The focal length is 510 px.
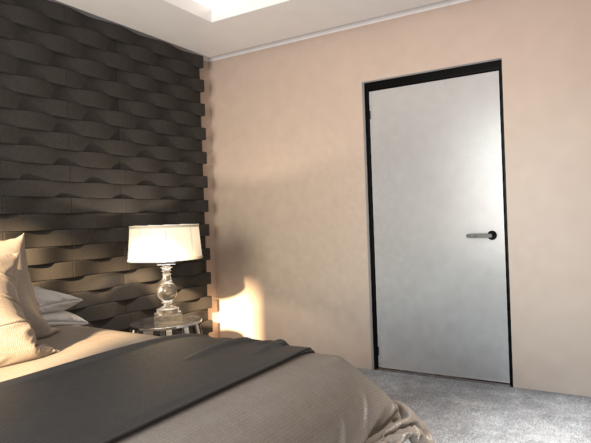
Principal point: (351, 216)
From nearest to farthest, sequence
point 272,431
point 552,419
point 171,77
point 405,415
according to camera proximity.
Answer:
point 272,431, point 405,415, point 552,419, point 171,77

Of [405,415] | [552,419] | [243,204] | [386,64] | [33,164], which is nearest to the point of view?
[405,415]

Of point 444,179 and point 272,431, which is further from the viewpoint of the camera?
point 444,179

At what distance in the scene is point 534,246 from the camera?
314 centimetres

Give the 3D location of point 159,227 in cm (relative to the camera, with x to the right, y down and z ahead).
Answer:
(-118, 7, 311)

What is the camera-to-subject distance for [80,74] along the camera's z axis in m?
3.26

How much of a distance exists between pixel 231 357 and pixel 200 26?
265cm

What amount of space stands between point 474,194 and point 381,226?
2.35 ft

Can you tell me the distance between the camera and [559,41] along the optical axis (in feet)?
10.0

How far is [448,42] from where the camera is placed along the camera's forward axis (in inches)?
133

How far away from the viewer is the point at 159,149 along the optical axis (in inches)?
149

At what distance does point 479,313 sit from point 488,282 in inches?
8.5

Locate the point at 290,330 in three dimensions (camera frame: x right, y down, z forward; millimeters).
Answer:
(-484, 905, 4036)

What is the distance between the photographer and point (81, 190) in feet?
10.6

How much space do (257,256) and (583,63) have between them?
2749 millimetres

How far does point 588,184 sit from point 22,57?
3375 mm

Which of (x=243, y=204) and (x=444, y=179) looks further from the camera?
(x=243, y=204)

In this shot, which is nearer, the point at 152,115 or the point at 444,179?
the point at 444,179

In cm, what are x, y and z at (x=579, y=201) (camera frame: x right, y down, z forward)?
(136, -9, 302)

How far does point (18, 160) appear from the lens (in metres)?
2.90

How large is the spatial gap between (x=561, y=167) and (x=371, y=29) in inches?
64.7

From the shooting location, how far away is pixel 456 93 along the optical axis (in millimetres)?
3419

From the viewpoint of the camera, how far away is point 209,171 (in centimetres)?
437
